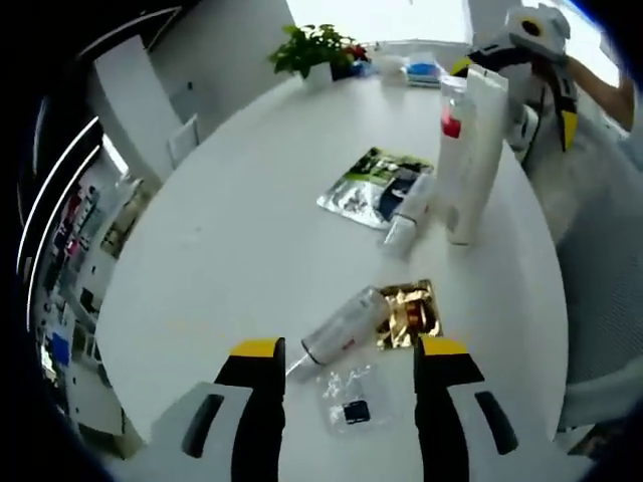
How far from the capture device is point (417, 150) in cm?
33.0

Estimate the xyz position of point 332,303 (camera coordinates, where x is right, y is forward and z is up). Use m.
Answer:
(-0.011, 0.216, -0.059)

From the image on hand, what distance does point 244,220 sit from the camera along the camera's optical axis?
1.072ft

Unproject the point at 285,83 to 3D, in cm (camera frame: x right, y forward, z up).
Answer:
(-40.7, 114.9, 116.8)

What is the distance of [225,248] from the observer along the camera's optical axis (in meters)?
0.302

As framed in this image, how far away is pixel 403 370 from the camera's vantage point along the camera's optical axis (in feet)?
0.535

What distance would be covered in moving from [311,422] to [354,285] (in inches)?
5.93

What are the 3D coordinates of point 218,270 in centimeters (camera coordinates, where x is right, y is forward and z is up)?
(-18.7, 28.0, -3.6)

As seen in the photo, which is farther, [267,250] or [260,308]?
[267,250]

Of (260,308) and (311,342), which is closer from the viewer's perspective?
(311,342)

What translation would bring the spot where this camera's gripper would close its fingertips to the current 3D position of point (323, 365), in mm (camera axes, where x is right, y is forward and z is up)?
(-16, 56, -62)

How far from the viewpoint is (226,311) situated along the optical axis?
0.238 metres

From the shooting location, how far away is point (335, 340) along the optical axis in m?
0.166

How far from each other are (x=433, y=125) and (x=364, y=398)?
49.0cm

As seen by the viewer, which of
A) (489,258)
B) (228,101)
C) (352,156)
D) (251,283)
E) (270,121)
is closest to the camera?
(489,258)

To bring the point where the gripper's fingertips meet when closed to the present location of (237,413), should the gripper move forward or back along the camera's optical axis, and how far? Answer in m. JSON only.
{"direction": "back", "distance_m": 0.077}

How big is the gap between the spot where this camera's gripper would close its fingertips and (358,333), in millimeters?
54

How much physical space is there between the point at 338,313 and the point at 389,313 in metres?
0.049

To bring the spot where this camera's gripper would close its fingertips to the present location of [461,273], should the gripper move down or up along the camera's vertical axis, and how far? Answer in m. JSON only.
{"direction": "up", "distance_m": 0.022}

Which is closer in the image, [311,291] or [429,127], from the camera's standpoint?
[311,291]

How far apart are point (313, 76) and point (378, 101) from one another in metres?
0.418

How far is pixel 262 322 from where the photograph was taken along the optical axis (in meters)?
0.220

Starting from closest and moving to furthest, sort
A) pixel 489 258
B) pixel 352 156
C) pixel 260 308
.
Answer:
1. pixel 489 258
2. pixel 260 308
3. pixel 352 156

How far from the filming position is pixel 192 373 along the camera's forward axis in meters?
0.195

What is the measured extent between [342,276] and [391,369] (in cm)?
11.1

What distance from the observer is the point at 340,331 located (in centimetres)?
16.9

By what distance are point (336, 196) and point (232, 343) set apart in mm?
244
